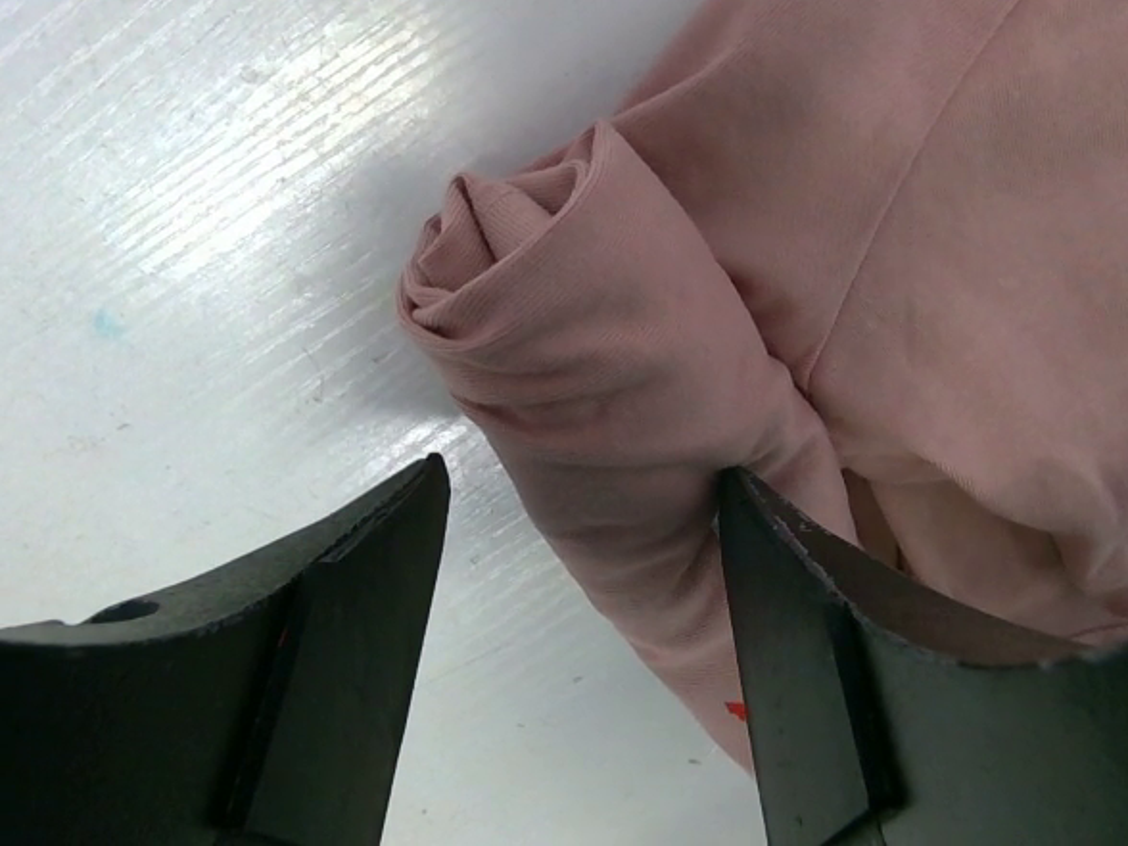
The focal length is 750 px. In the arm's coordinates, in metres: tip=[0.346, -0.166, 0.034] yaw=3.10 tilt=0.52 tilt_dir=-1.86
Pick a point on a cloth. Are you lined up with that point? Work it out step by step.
Cloth: at (885, 256)
Where the gripper would land: (581, 479)
Error right in the picture ≈ 0.064 m
Error up in the picture ≈ 0.041 m
Picture right, in the arm's axes = (cos(yaw), sin(yaw)) = (cos(3.10), sin(3.10)) = (-0.999, 0.042)
Picture up, in the arm's axes = (-sin(yaw), cos(yaw)) = (-0.042, -0.999)
Move = error right × picture right + error up × picture up = 0.064 × (-0.999, 0.042) + 0.041 × (-0.042, -0.999) = (-0.066, -0.038) m
Goal = tip + move = (0.346, -0.166) + (-0.066, -0.038) = (0.280, -0.204) m
Distance to move = √((-0.066)² + (-0.038)²) = 0.076 m
Lined up (within 0.02 m)? 0.076 ≥ 0.02, so no
